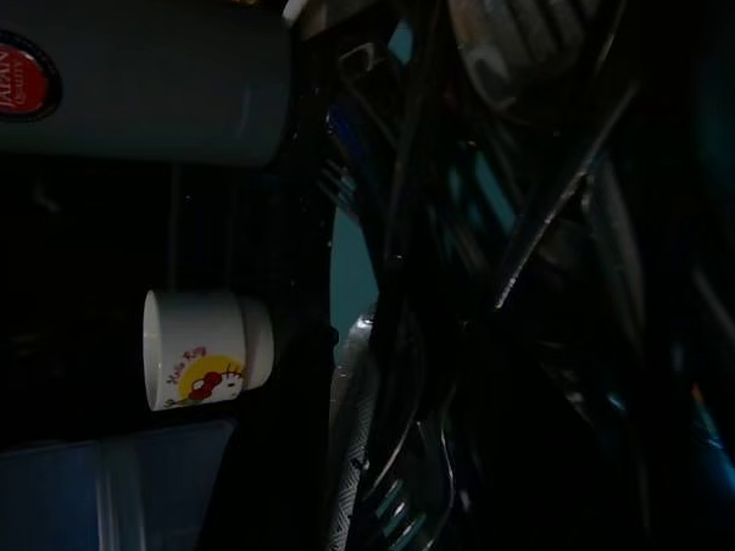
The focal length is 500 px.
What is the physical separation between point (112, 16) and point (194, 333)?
19.8 cm

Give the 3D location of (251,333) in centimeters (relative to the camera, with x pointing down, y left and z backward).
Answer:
(4.1, 8.4, -36.4)

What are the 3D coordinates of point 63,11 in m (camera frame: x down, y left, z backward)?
(-0.143, 0.164, -0.267)

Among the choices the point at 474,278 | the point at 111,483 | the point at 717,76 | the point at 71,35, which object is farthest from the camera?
the point at 111,483

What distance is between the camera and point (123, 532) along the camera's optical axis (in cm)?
30.8

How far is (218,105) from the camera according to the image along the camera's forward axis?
1.049 ft

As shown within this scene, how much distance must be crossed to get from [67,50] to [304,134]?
0.442 feet

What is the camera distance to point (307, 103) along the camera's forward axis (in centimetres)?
31.0

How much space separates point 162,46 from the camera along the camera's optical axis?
0.30 meters

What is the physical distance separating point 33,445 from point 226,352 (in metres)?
0.18

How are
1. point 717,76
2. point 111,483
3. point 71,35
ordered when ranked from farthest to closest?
point 111,483 > point 71,35 > point 717,76

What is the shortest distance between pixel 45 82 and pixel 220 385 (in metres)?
0.21

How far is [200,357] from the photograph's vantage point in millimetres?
340

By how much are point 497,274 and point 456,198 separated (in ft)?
0.06

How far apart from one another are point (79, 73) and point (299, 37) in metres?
0.14

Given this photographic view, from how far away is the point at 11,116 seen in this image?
0.26 m

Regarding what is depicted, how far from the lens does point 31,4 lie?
0.847 feet

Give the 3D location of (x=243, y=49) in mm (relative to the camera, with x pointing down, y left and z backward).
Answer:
(-149, 82, -327)

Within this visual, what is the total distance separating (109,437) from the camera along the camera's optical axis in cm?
39.3

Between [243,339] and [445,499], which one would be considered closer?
[445,499]

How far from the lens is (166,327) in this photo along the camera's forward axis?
0.34 metres

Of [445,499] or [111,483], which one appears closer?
[445,499]
